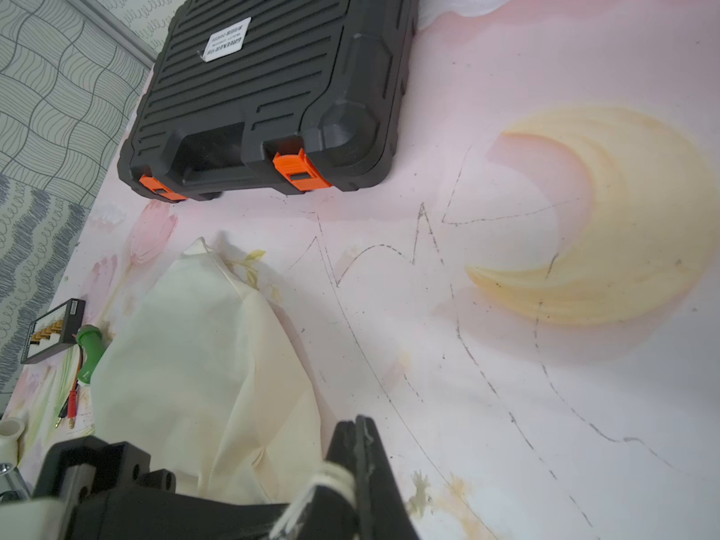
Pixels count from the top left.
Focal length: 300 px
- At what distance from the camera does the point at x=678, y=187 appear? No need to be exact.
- 19 cm
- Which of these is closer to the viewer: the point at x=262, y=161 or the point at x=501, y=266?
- the point at x=501, y=266
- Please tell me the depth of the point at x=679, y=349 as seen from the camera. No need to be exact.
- 17 cm
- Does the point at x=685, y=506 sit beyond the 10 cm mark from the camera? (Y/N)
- Y
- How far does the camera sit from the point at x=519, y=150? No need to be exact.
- 24 cm
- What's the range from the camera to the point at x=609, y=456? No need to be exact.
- 17 cm
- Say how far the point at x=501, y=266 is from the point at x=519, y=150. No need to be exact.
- 9 cm
